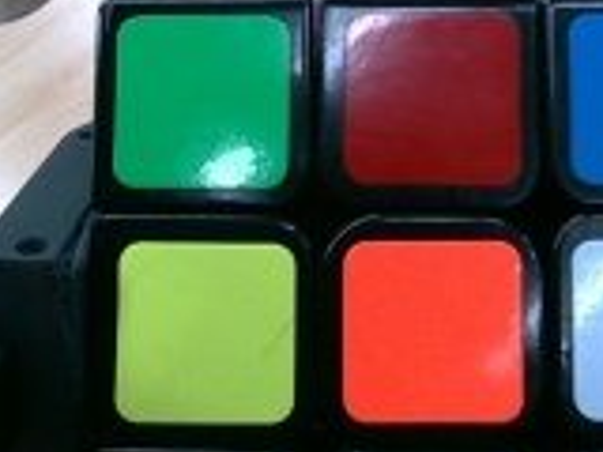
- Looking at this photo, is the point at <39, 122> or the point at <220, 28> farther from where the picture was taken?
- the point at <39, 122>
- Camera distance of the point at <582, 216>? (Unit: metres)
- approx. 0.08 m
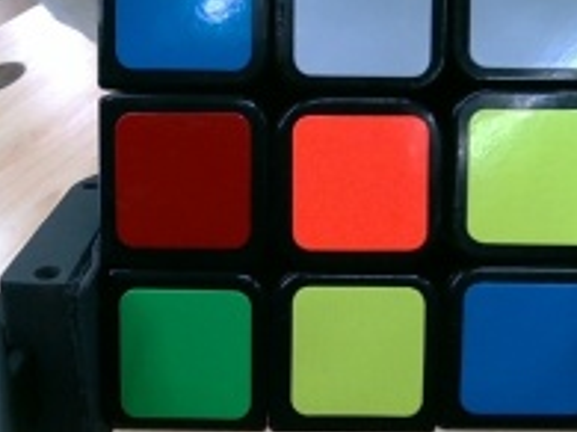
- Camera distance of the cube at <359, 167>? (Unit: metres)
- approx. 0.08 m
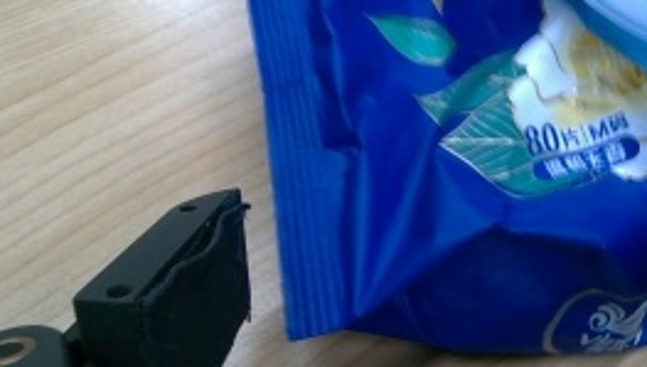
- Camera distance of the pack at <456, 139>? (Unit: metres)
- approx. 0.11 m
